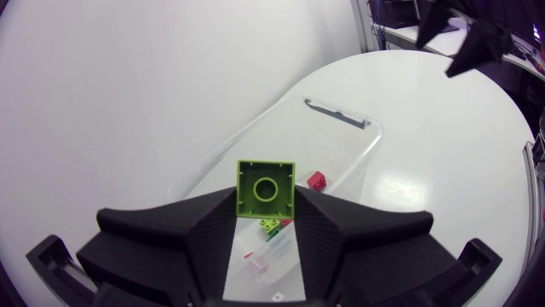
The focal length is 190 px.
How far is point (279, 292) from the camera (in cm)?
24.5
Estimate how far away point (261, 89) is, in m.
0.644
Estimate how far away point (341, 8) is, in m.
0.948
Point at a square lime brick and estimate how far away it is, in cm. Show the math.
Location: (266, 188)
Edge pixels: (264, 219), (266, 161)
Size in pixels = √((266 − 264)² + (219 − 161)²) = 58 px
True size ≈ 3.2 cm
Distance from the camera = focal length × true size / size in pixels = 190 × 3.2 / 58 = 10.5 cm
